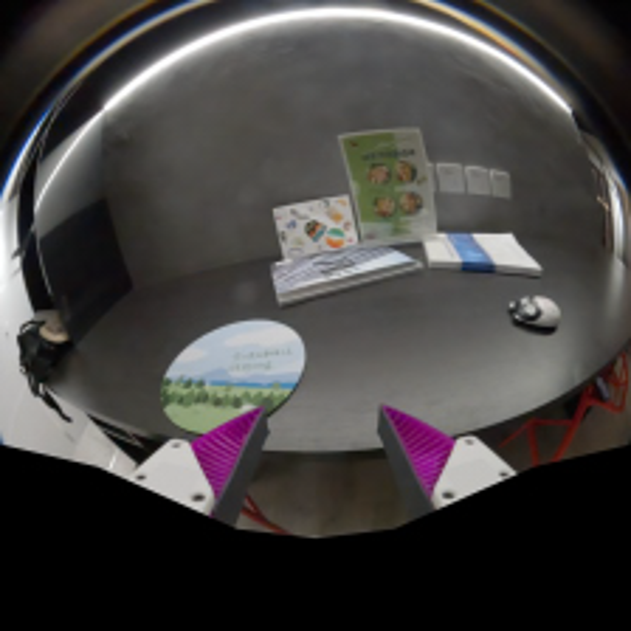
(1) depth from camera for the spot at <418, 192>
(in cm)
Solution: 53.8 cm
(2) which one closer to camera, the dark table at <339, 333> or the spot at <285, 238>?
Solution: the dark table at <339, 333>
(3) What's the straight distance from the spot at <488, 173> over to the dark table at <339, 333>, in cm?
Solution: 71.2 cm
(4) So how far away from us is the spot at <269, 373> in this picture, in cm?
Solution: 29.7 cm
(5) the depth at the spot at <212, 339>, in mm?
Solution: 387 mm
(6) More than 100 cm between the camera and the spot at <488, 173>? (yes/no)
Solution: no
